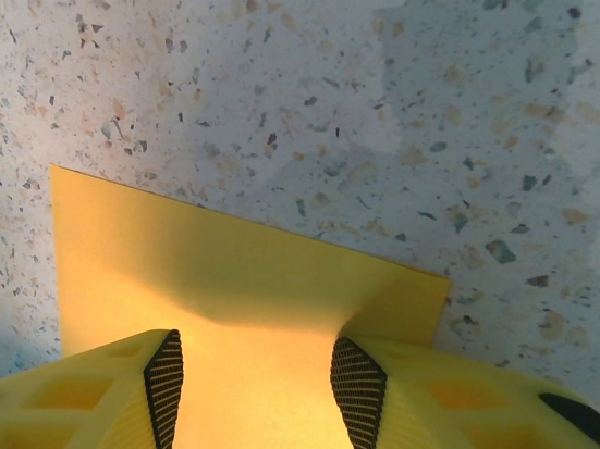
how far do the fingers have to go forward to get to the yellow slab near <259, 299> Something like 0.6 centimeters.
